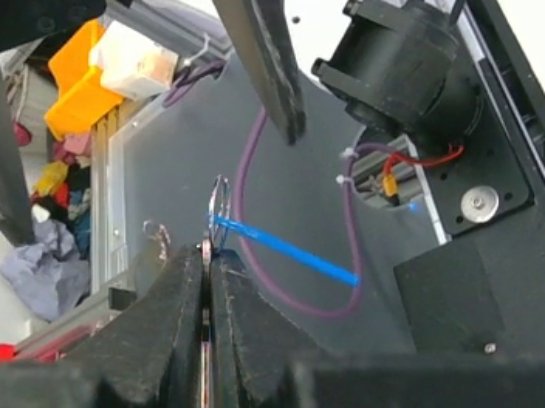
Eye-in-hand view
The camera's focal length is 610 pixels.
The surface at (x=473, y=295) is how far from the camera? 47 centimetres.
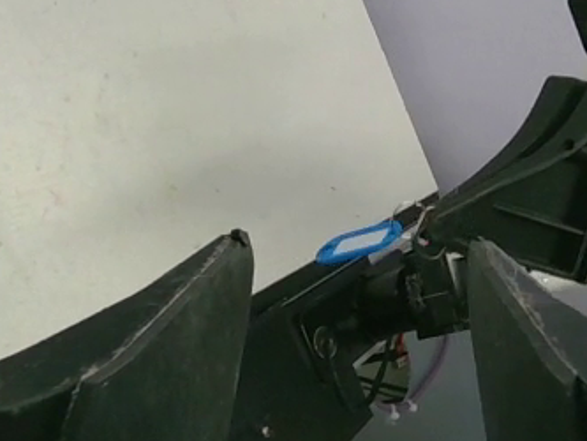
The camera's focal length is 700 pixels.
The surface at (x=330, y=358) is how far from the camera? 64 centimetres.
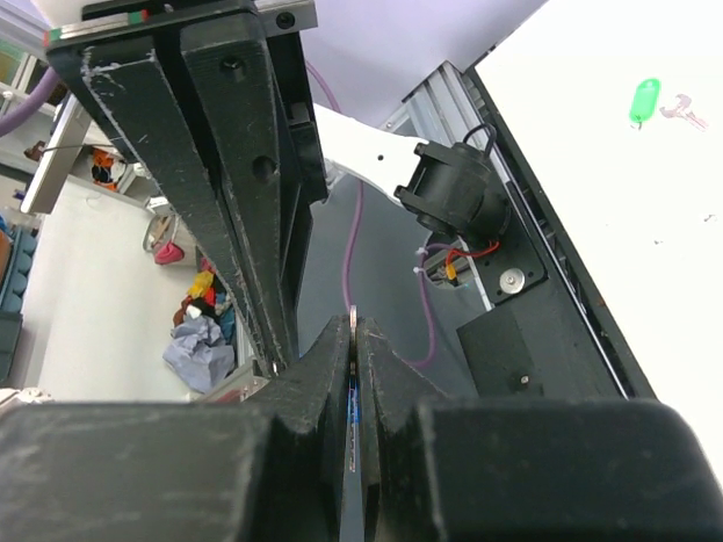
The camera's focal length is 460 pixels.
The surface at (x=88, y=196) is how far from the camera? 253 centimetres.
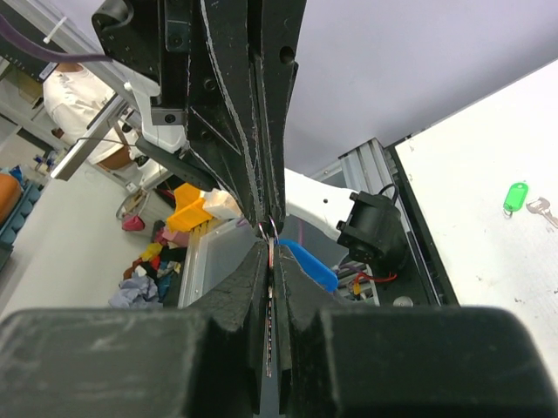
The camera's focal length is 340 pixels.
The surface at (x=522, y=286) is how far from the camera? 43 centimetres.
